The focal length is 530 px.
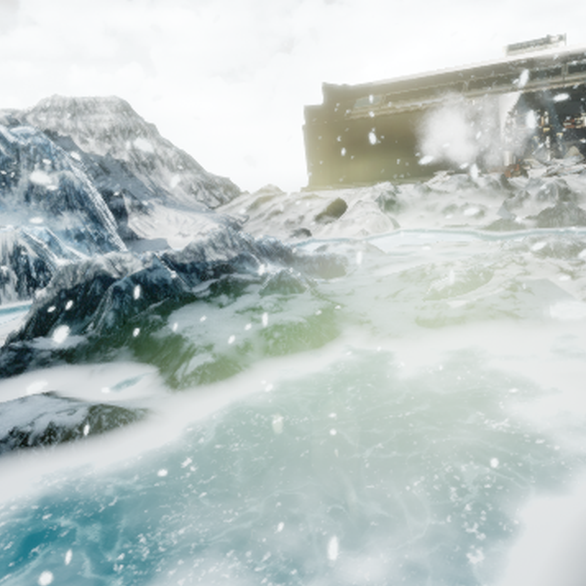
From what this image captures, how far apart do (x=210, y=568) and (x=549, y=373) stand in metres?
3.26

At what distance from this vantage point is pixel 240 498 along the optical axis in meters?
4.20

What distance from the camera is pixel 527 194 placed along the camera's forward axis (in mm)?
13703

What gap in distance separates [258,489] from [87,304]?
4.30 m

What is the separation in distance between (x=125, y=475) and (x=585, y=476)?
344 cm

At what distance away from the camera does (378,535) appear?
3550 millimetres

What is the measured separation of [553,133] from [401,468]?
988 inches

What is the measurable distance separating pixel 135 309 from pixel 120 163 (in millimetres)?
14464

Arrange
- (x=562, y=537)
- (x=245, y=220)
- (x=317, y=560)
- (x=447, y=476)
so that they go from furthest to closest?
(x=245, y=220), (x=447, y=476), (x=317, y=560), (x=562, y=537)

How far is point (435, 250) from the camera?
10907 millimetres

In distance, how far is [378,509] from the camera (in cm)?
380

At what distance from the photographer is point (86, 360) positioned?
262 inches

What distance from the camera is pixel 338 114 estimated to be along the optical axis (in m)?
22.0

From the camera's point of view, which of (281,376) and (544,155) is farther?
(544,155)

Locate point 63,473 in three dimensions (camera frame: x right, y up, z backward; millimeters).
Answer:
(-1774, -1369, -4622)

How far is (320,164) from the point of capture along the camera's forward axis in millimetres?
22552

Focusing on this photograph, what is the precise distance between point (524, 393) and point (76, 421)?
12.7 feet

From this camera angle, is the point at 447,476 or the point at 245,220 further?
the point at 245,220

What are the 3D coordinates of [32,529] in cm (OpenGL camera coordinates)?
(-182, -162, -425)

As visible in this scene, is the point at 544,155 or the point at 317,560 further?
the point at 544,155

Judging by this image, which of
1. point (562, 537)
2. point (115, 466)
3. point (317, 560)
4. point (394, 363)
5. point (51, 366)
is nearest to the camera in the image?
point (562, 537)

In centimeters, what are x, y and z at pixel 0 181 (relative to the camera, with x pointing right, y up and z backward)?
(-842, 337, -1593)

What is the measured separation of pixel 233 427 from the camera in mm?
5135
